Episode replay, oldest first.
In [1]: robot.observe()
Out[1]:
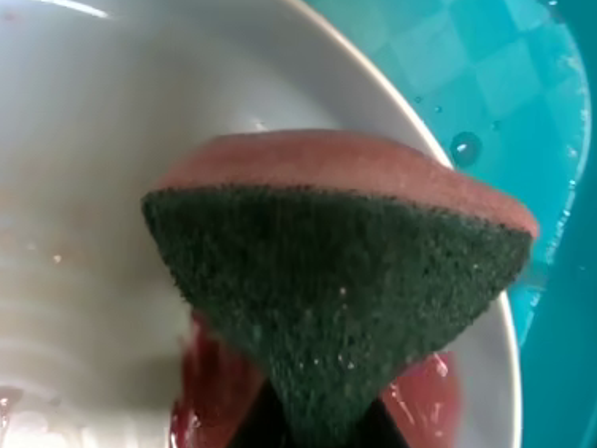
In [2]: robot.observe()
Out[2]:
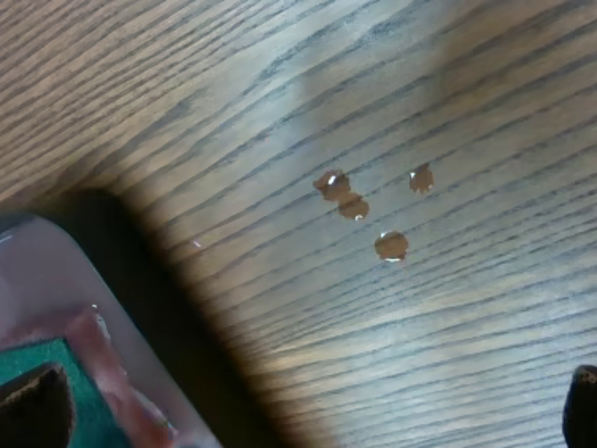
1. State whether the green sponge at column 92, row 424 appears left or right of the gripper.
left
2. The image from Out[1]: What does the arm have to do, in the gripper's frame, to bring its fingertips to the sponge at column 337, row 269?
right 0.3 centimeters, then up 3.7 centimeters, then back 1.6 centimeters
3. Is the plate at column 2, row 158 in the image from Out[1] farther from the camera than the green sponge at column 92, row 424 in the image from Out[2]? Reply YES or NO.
NO
